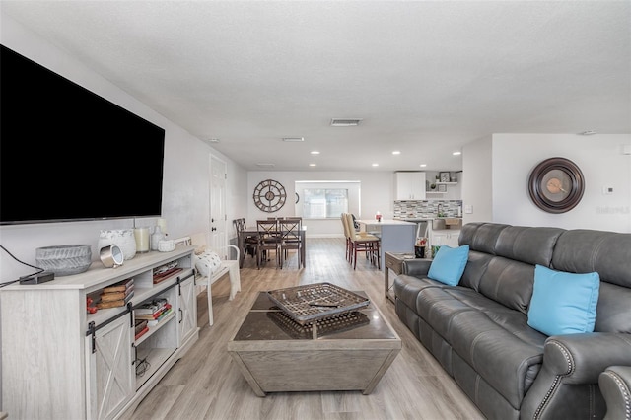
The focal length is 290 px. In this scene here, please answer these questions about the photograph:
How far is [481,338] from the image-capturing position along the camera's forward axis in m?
1.70

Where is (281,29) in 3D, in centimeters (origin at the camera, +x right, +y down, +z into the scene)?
(-20, -104, 166)

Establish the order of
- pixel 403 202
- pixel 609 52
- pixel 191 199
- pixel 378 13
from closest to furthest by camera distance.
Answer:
pixel 378 13 → pixel 609 52 → pixel 191 199 → pixel 403 202

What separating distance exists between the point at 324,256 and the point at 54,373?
5.61 meters

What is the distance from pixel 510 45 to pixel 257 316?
247 cm

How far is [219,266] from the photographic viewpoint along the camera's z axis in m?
3.47

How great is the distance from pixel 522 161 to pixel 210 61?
4.50 metres

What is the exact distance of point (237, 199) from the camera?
284 inches

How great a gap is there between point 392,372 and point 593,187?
461 centimetres

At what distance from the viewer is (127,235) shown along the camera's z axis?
2.05 meters

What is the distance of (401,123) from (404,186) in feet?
18.2

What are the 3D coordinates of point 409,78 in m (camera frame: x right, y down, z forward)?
(0.76, -1.06, 2.32)

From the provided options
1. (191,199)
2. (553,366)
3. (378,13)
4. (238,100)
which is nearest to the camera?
(553,366)

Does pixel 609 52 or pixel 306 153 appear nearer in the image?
pixel 609 52

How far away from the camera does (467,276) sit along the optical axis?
2.81 metres

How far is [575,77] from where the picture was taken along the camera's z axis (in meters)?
2.33

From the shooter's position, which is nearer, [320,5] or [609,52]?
[320,5]

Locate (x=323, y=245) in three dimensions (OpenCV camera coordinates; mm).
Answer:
(249, 1040, 8578)

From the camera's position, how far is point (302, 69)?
2.15 meters

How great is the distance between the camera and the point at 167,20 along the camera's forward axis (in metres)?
1.57

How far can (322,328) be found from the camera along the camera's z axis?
1.88 metres

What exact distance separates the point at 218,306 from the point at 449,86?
350 cm

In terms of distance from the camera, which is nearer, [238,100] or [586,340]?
[586,340]
